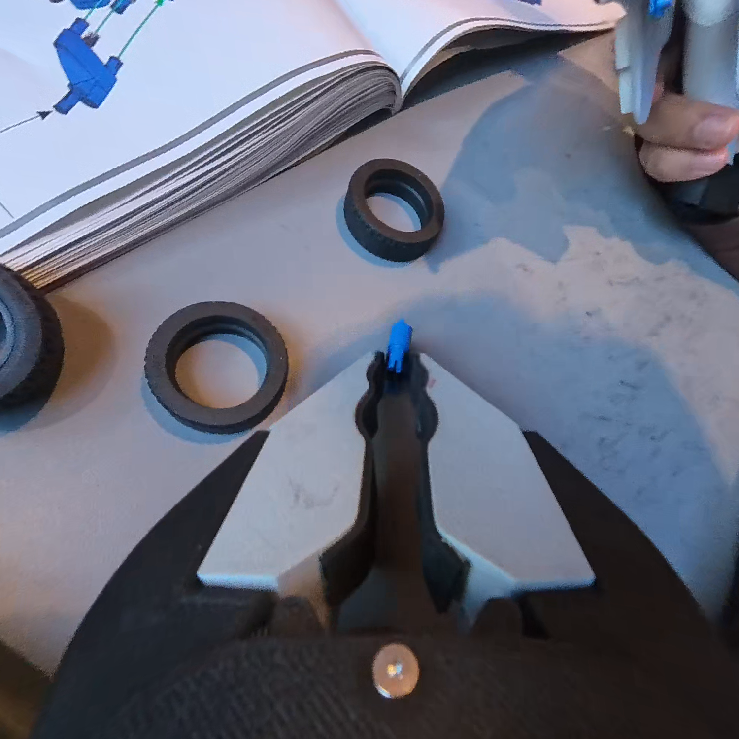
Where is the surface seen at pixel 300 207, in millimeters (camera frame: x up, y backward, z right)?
(67, -175, -28)

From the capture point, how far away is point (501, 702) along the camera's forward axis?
4.3 centimetres

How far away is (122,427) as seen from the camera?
0.13 meters

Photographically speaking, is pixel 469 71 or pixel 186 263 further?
pixel 469 71

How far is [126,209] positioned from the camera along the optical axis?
0.457 ft

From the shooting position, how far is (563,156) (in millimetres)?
232

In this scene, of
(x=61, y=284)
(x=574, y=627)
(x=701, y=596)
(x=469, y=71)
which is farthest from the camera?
(x=469, y=71)

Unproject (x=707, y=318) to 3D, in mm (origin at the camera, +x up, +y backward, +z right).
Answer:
(30, -223, 203)

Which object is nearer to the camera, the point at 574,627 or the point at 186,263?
the point at 574,627

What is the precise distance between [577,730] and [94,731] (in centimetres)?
5.7

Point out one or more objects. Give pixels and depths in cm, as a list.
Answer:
- blue pin [397, 345]: 15.0 cm
- open instruction booklet [213, 89]: 14.4 cm
- large tyre [36, 329]: 11.2 cm
- small tyre [395, 209]: 18.7 cm
- grey desk [566, 329]: 19.2 cm

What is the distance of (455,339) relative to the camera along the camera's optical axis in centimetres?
17.4

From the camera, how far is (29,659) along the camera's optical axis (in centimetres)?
10.8

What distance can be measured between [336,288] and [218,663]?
136mm

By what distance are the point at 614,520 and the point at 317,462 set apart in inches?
2.35

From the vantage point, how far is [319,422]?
0.10m

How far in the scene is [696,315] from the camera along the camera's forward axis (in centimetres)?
22.1

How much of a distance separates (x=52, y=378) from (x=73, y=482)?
0.03 meters
